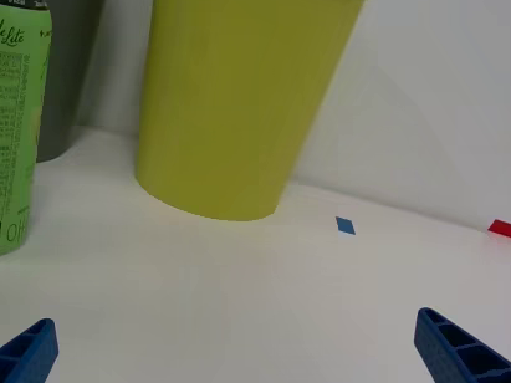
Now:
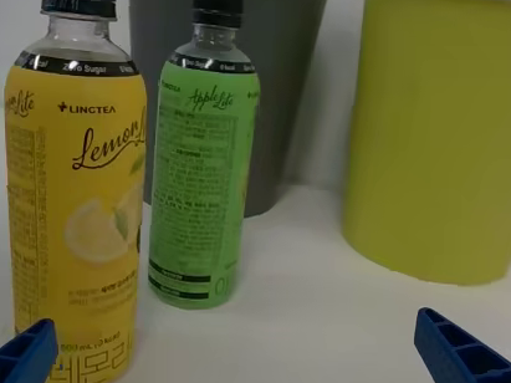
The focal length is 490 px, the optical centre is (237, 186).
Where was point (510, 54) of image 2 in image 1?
[284, 18]
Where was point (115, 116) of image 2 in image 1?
out of view
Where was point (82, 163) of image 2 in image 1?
out of view
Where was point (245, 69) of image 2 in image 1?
[36, 4]
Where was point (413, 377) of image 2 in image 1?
[200, 300]
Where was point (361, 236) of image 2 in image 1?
[154, 180]
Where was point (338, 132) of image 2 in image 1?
[133, 78]
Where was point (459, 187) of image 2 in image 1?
[241, 134]
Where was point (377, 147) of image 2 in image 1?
[170, 95]
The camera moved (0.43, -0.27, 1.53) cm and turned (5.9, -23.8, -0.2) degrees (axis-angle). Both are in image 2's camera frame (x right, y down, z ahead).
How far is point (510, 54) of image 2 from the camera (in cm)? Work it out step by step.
Same point in image 1: (284, 18)
Lens distortion: small
With the camera's turn undone = (284, 18) rotated by (-5.9, 23.8, 0.2) degrees = (507, 55)
Shift in x = 507 - 510 = -3 px, too small to triangulate
Estimated depth ~ 32.8 cm
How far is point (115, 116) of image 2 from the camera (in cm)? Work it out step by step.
Same point in image 1: out of view, so can't triangulate
Estimated depth ~ 20.9 cm
